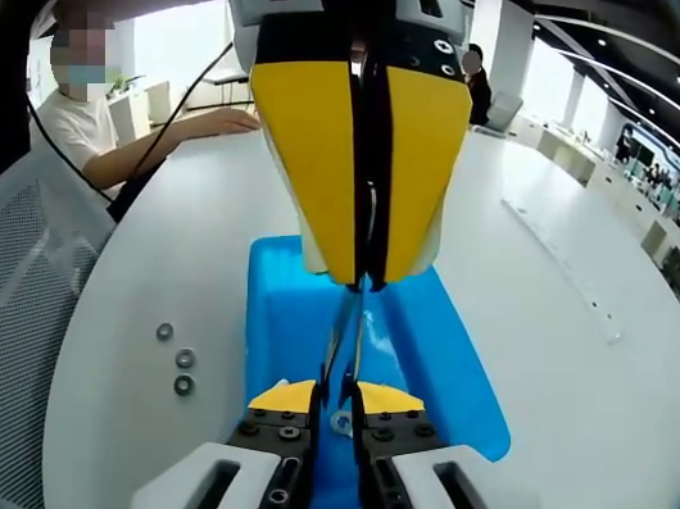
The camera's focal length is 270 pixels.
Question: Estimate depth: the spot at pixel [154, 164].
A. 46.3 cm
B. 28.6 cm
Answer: A

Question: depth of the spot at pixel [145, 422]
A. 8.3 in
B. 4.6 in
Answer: B

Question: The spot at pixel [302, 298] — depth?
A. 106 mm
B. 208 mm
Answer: B

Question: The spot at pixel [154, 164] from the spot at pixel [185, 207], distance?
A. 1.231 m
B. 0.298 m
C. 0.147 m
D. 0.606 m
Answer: B

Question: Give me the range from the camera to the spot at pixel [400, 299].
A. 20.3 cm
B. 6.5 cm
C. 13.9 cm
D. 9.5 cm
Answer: A

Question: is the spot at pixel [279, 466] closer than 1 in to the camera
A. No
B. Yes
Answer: A

